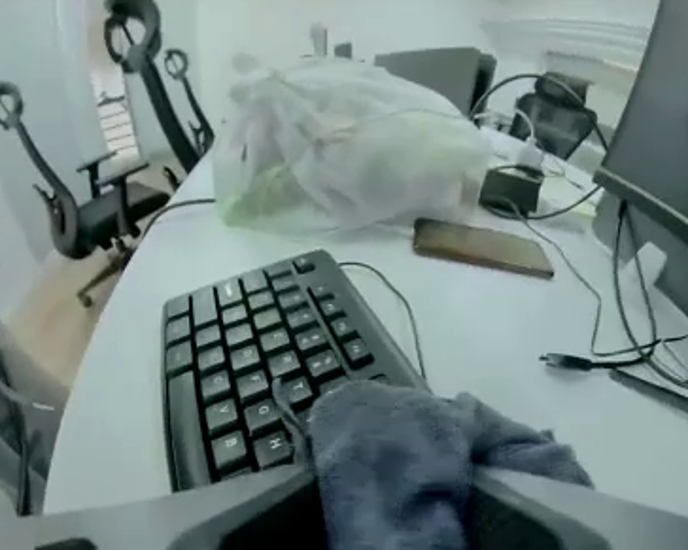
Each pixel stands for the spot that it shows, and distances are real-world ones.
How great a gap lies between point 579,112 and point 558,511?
167.5 centimetres

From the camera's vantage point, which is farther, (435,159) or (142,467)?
(435,159)

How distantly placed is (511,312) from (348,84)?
280mm

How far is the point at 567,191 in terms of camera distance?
1.741ft

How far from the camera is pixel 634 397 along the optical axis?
13.3cm

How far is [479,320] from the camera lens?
0.20 metres

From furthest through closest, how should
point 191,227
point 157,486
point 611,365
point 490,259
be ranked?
point 191,227, point 490,259, point 611,365, point 157,486

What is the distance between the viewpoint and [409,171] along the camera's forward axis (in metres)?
0.28

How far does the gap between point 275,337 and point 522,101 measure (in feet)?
6.21

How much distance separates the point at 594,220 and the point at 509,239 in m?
0.16

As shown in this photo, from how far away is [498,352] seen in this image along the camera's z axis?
17.8cm

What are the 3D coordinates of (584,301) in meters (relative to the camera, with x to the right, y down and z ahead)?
(0.239, 0.019, 0.224)

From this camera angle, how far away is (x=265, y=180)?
0.993 feet

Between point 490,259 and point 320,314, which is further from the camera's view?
point 490,259

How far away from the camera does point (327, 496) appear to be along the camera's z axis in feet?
0.26

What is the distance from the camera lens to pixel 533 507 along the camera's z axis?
50 millimetres

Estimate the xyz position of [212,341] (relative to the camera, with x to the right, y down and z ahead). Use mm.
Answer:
(-81, 38, 169)

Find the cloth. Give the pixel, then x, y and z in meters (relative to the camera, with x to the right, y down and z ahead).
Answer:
(390, 535), at (0.011, 0.080, 0.066)
